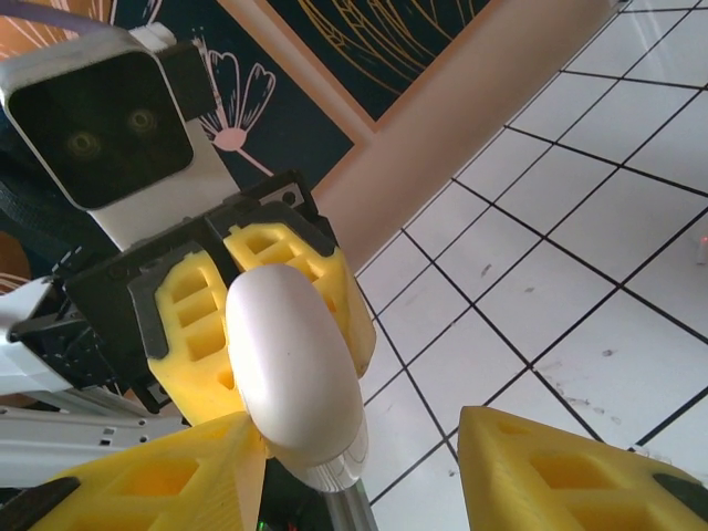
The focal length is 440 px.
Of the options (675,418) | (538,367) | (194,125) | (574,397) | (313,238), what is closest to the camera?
(313,238)

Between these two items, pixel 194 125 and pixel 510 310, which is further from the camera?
pixel 510 310

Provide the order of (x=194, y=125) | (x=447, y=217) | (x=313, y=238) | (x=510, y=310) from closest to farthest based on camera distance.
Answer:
(x=313, y=238) → (x=194, y=125) → (x=510, y=310) → (x=447, y=217)

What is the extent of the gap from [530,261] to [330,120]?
0.341m

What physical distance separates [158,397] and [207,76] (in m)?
0.124

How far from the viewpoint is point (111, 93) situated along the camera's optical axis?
0.402 feet

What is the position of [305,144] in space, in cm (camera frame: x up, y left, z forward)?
(17.9, 6.8, 62.1)

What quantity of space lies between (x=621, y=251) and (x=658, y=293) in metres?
0.054

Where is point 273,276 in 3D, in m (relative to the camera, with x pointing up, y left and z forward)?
(-0.001, 0.017, 0.095)

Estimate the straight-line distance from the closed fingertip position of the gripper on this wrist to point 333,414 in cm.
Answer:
1.6

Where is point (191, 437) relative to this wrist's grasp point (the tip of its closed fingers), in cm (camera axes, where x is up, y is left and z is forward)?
(0.5, 3.1, -1.6)

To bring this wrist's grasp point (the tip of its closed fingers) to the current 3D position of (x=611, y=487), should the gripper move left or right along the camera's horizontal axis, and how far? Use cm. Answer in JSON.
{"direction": "right", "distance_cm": 3.5}

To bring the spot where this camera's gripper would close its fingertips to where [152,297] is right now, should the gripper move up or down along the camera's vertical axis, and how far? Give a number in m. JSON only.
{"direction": "up", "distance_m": 0.026}

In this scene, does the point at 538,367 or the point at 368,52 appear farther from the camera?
the point at 368,52

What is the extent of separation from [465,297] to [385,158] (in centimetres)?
27.8

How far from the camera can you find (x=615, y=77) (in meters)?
0.506

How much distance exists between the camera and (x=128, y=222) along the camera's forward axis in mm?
159

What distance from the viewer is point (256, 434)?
8.4cm

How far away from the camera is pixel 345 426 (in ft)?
0.269

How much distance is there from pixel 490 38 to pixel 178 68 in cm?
61.0

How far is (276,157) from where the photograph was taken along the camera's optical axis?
0.618m

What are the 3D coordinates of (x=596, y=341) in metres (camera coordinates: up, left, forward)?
(-0.058, -0.197, 0.351)

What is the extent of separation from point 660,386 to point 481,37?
1.723ft

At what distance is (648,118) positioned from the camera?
439 mm

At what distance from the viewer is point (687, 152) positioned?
1.276 feet

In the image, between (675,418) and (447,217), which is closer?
(675,418)

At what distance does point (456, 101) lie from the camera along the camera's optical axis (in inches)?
25.64
